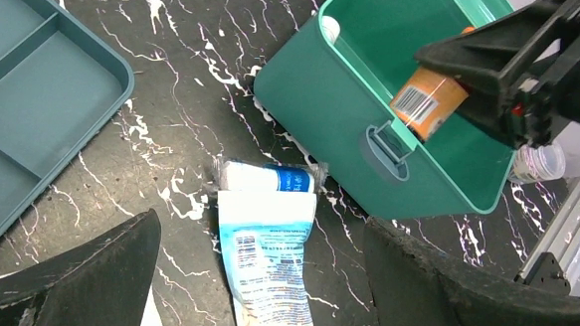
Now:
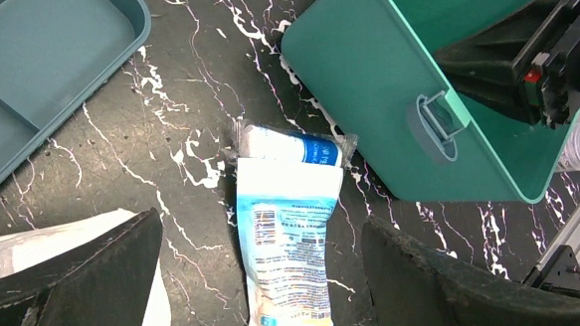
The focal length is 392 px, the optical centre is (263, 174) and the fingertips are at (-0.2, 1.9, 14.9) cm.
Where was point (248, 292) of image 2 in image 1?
[235, 313]
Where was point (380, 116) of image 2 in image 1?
[342, 145]
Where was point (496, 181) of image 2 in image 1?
[449, 195]
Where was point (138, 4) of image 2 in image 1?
[122, 64]
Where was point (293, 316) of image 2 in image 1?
out of view
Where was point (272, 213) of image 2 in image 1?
[252, 238]
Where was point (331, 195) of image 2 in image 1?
[306, 219]
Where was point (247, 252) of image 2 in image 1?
[232, 276]
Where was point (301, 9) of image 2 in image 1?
[270, 54]
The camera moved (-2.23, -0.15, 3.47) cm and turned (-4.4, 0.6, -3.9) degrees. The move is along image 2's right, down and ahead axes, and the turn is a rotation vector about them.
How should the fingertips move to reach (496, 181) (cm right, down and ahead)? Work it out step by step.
Match in image 1: (449, 195)
Lens distortion: small
With the camera's turn undone = (449, 195) rotated by (4.4, -0.6, 3.9) degrees = (443, 177)
Shift in x = 443 - 496 = -53 px
Pixels from centre = 443 - 263 = 180 px
Depth = (focal length * move right - pixels from centre * move ahead) / shift = (392 * (-2.23) - 180 * 3.47) / (-53) = (-874.16 - 624.6) / (-53) = -1498.76 / (-53) = 28.3 cm
Right of the camera: about 17.1 cm
Down from the camera: about 0.5 cm
From the fingertips = (right, down, depth) - fingertips = (17.1, 0.5, 28.3) - (-0.2, 1.9, 14.9) = (17.3, -1.4, 13.4) cm
Between the fingers? no
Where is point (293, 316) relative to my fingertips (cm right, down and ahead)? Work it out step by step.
Match in image 1: out of view, so can't triangulate
Depth by eye: about 29.6 cm
Right of the camera = (x - centre x) * depth / focal length = (293 - 263) * 29.6 / 392 = 2.3 cm
Down from the camera = (y - centre y) * depth / focal length = (316 - 174) * 29.6 / 392 = 10.7 cm
From the fingertips = (right, down, depth) - fingertips = (2.3, 10.7, 29.6) - (-0.2, 1.9, 14.9) = (2.5, 8.8, 14.7) cm
Between the fingers? no
